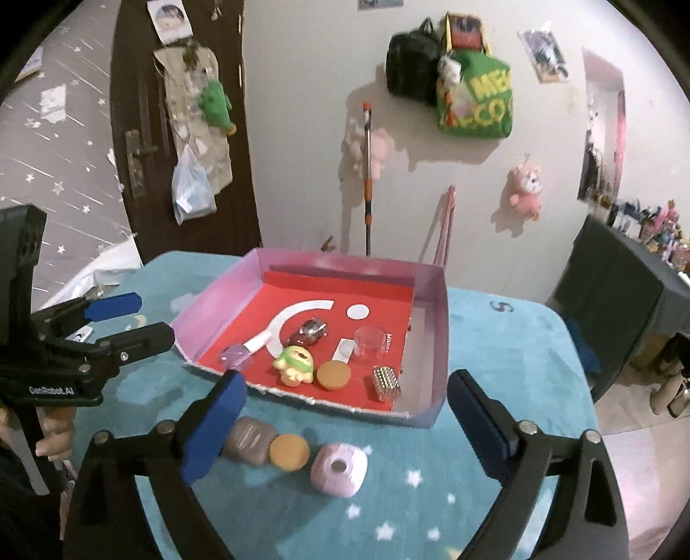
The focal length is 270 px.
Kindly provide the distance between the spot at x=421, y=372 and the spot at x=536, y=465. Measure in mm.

Approx. 259 millimetres.

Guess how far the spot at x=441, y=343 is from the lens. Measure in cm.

Approx. 28.0 centimetres.

